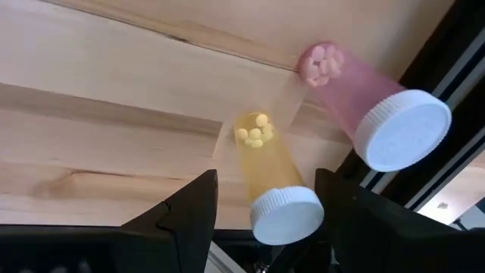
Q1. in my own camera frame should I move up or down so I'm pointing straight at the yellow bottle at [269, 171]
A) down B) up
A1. B

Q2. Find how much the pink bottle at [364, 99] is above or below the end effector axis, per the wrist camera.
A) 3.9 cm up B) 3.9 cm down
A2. A

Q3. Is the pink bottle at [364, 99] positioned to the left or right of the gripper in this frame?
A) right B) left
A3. A

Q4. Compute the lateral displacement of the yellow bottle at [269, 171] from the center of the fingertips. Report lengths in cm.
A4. 0.2 cm left

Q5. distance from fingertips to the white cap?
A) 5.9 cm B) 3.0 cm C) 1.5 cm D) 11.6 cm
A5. B

